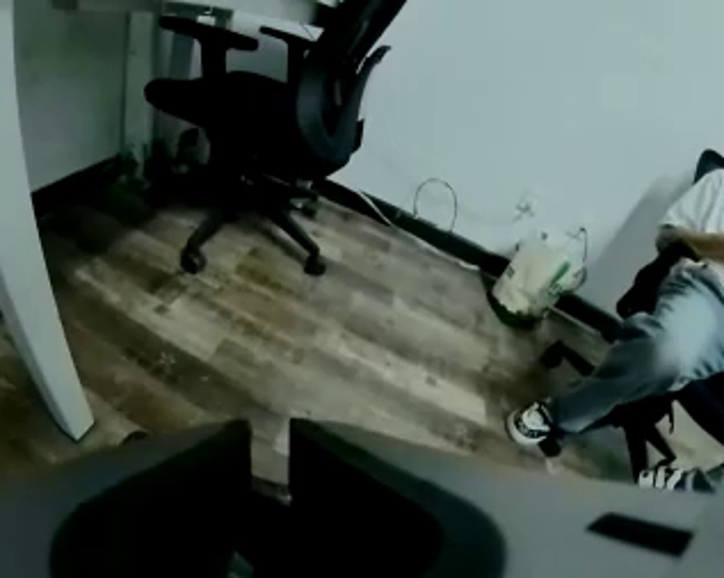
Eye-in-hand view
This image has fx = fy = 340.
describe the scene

An empty black swivel chair stands near a pale wall, with a loose cable and a bin with a whitish liner along the base of the wall. At the right edge a seated person in a light top and jeans is partly in view. Dark gripper jaws fill the bottom of the frame.

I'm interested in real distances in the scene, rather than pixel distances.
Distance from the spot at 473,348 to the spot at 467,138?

778 mm.

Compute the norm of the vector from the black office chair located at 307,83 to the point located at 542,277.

1037 mm.

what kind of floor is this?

It's a wood-look plank floor in mixed brown and grey tones.

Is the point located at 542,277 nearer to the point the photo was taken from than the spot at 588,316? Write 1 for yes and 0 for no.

1

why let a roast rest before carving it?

Resting lets the juices settle back into the meat so less runs out when you cut it.

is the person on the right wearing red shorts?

No, long blue-grey jeans.

